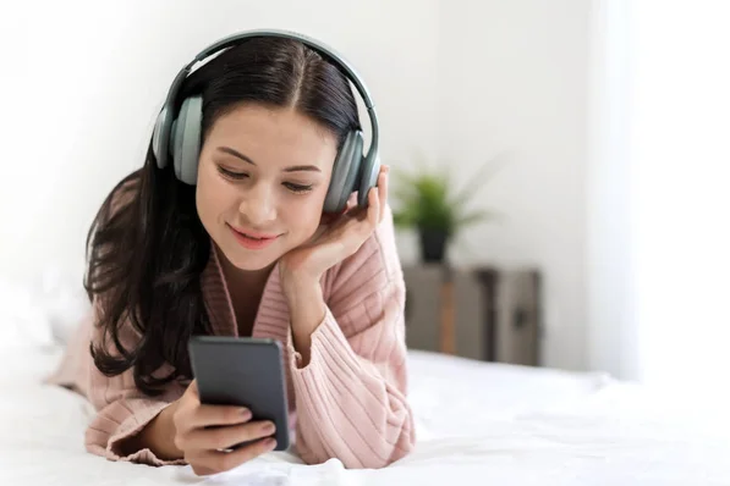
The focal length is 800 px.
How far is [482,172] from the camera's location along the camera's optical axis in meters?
2.70

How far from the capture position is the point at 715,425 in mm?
1049

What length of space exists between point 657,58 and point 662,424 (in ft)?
3.92

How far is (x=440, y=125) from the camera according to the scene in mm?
2820

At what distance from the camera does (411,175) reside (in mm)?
2664

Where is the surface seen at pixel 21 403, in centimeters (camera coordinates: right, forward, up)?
(-52, 120, -24)

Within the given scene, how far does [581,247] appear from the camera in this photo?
2.43 meters

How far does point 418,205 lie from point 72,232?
1.12 m

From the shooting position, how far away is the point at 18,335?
5.25 ft

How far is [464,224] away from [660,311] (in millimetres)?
718

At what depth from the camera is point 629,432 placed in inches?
39.6

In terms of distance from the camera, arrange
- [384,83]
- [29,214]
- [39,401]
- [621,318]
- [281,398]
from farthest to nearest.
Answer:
[384,83] > [621,318] > [29,214] > [39,401] > [281,398]

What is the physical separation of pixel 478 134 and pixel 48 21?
158cm

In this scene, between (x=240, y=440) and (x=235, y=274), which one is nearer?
(x=240, y=440)

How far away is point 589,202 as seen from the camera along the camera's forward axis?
223cm

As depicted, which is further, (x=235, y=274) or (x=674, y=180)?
(x=674, y=180)

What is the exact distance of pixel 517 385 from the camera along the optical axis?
1481 millimetres

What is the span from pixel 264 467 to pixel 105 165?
857 mm

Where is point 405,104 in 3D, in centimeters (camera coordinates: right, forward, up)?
(13, 264, 46)

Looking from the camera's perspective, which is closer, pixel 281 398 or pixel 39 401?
pixel 281 398

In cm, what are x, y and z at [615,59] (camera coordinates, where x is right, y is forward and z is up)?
(67, 213, 49)

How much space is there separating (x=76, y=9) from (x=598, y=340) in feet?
5.03

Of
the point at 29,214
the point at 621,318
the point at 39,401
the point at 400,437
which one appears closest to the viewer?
the point at 400,437
